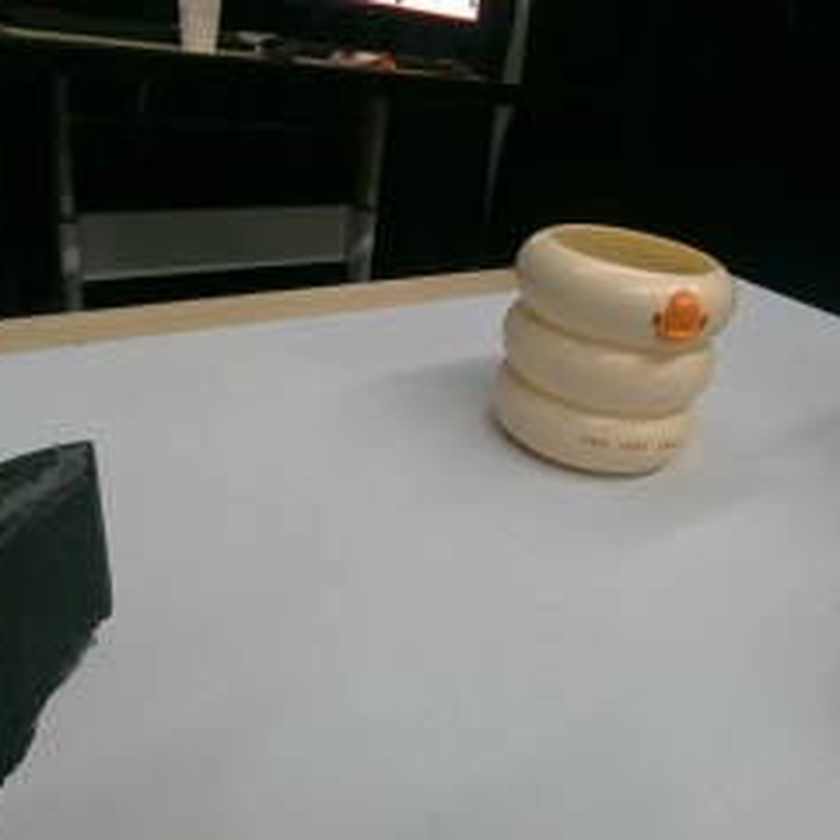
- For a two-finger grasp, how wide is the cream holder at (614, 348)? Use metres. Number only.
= 0.096
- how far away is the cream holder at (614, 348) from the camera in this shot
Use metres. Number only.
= 0.332
